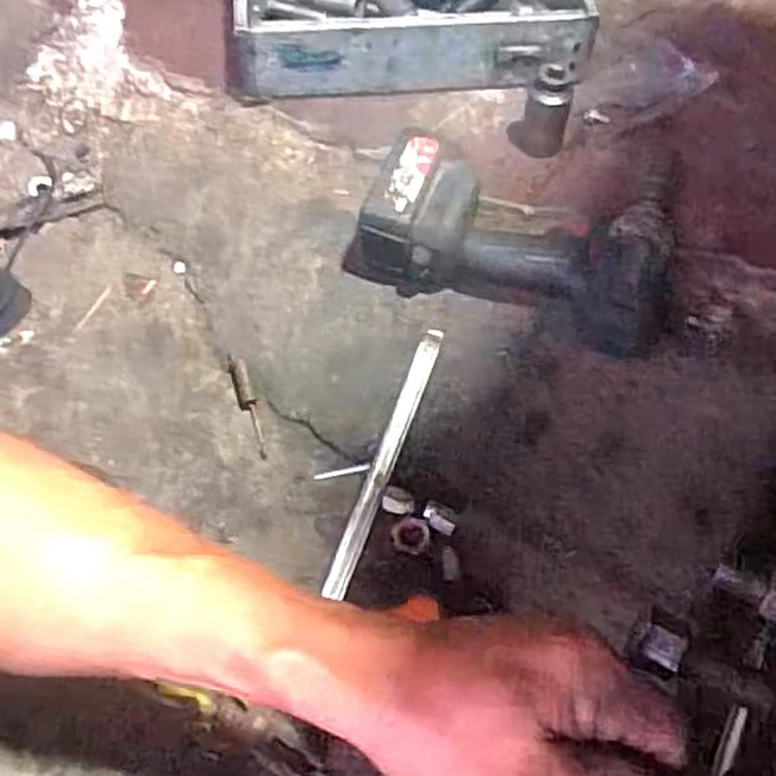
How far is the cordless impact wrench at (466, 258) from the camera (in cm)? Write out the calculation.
Edge pixels: (363, 200), (667, 278)
Real span parallel to the image plane ≈ 26.0 cm
Span in pixels = sqrt((667 - 363)^2 + (278 - 200)^2) = 314 px
Focal length ≈ 810 px
Depth = focal length * real span / span in pixels = 810 * 26.0 / 314 = 67.1 cm
